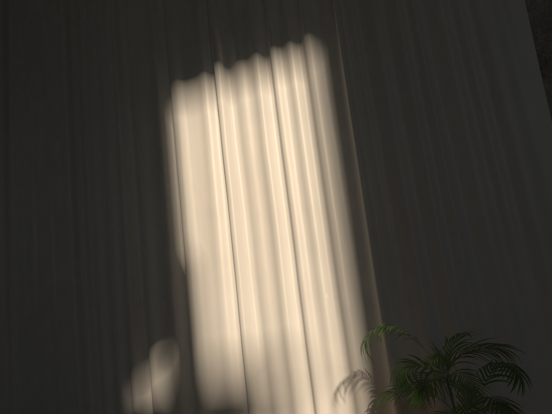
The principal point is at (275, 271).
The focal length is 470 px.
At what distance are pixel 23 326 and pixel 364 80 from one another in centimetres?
492

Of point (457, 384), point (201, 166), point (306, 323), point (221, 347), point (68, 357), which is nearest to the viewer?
point (457, 384)

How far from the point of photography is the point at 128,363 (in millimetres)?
5229

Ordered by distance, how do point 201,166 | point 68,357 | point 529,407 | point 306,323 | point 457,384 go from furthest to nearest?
point 68,357 > point 201,166 > point 306,323 > point 529,407 > point 457,384

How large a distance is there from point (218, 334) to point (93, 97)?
133 inches

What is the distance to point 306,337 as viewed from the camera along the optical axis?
4.45m

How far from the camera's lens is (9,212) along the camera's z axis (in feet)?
20.3

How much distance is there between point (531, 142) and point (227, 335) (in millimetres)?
3237

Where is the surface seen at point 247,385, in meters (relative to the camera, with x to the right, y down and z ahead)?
(-0.28, 1.10, 4.58)

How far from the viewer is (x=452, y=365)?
316cm

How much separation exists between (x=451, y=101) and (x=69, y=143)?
174 inches

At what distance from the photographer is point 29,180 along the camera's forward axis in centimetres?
610

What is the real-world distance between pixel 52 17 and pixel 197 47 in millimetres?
2431

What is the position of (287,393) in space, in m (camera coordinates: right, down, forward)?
(0.11, 1.17, 4.51)

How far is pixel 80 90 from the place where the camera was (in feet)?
19.4

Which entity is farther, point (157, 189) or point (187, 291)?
point (157, 189)

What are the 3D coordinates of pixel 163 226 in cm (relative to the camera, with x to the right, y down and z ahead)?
(-124, -49, 521)

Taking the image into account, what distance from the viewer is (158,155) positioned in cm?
534

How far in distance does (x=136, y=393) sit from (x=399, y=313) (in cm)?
290

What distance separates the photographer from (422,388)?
10.8ft

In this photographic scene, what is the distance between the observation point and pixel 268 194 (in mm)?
4789

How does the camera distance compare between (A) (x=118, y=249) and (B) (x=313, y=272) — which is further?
(A) (x=118, y=249)

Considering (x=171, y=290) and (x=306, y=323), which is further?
(x=171, y=290)
